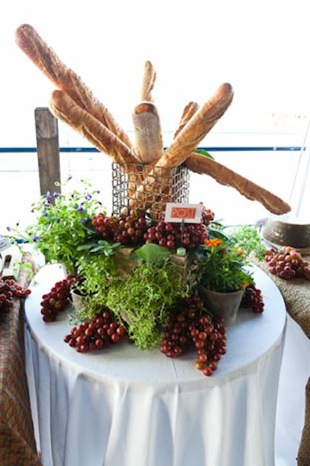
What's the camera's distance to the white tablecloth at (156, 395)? Depth: 120.3 cm.
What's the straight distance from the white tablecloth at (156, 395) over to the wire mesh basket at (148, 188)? Roughly 55.9 cm in a straight line.
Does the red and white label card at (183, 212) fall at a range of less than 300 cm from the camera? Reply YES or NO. YES
